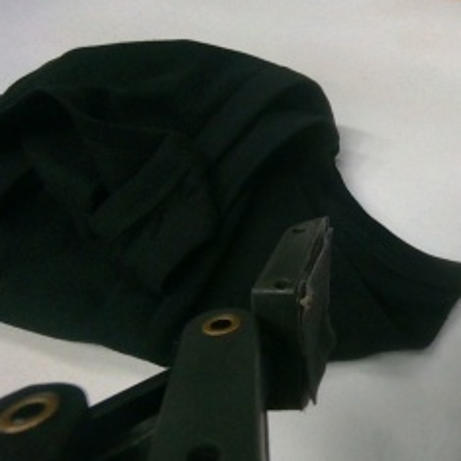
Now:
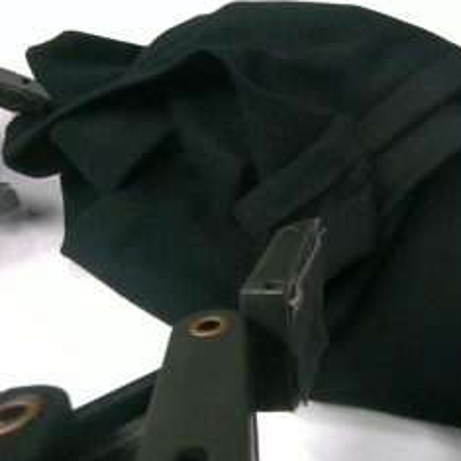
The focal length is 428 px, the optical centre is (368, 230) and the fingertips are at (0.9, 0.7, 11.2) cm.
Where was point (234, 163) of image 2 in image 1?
[86, 186]
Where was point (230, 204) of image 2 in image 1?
[86, 221]
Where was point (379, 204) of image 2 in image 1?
[216, 199]
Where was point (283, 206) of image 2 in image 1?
[131, 214]
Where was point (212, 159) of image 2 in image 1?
[67, 186]
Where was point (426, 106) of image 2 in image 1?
[247, 116]
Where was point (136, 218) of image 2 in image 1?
[4, 251]
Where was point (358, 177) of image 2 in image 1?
[193, 180]
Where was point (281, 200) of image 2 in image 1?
[128, 209]
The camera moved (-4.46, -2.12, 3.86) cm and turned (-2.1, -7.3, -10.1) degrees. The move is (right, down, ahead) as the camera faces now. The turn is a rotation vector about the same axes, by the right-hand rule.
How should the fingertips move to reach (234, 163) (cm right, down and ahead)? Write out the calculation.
In image 1: (86, 186)
Lens distortion: small
Without the rotation = (86, 186) rotated by (2.1, 7.3, 10.1) degrees = (169, 133)
Disparity in x = 169 - 234 = -65 px
Pixels from centre = 169 - 368 = -199 px
Depth = (focal length × move right - pixels from centre × move ahead) / disparity = (428 × (-4.46) - (-199) × 3.86) / (-65) = (-1908.88 - (-768.14)) / (-65) = -1140.74 / (-65) = 17.5 cm
Right of the camera = (x - centre x) × depth / focal length = (234 - 368) × 17.5 / 428 = -5.5 cm
Down from the camera = (y - centre y) × depth / focal length = (163 - 230) × 17.5 / 428 = -2.7 cm
Offset = (right, down, depth) - fingertips = (-5.5, -2.7, 17.5) - (0.9, 0.7, 11.2) = (-6.4, -3.4, 6.3) cm
Between the fingers? no
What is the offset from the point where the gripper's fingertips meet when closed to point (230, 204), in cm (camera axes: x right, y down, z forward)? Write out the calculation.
In image 1: (86, 221)
Lens distortion: small
Without the rotation = (86, 221) rotated by (2.1, 7.3, 10.1) degrees = (164, 165)
Disparity in x = 164 - 230 = -66 px
Pixels from centre = 164 - 368 = -204 px
Depth = (focal length × move right - pixels from centre × move ahead) / disparity = (428 × (-4.46) - (-204) × 3.86) / (-66) = (-1908.88 - (-787.44)) / (-66) = -1121.44 / (-66) = 17.0 cm
Right of the camera = (x - centre x) × depth / focal length = (230 - 368) × 17.0 / 428 = -5.5 cm
Down from the camera = (y - centre y) × depth / focal length = (204 - 230) × 17.0 / 428 = -1.0 cm
Offset = (right, down, depth) - fingertips = (-5.5, -1.0, 17.0) - (0.9, 0.7, 11.2) = (-6.4, -1.7, 5.8) cm
Between the fingers? no
